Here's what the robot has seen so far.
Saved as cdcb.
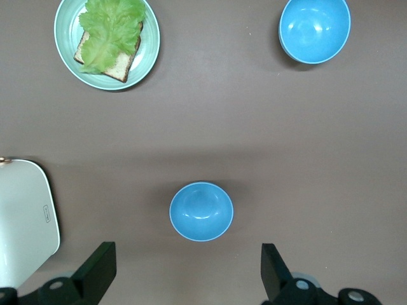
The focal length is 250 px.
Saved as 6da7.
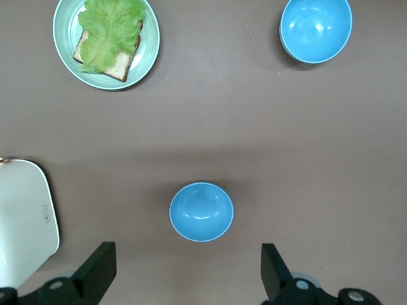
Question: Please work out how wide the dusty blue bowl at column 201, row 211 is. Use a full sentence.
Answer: The dusty blue bowl at column 201, row 211 is roughly 5.3 inches across.

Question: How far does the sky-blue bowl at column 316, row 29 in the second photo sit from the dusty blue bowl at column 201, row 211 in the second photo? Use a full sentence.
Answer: A string stretched from the dusty blue bowl at column 201, row 211 in the second photo to the sky-blue bowl at column 316, row 29 in the second photo would measure 17.9 inches.

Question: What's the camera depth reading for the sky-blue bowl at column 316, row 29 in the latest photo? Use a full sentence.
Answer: The range from the camera to the sky-blue bowl at column 316, row 29 in the latest photo is 19.3 inches.

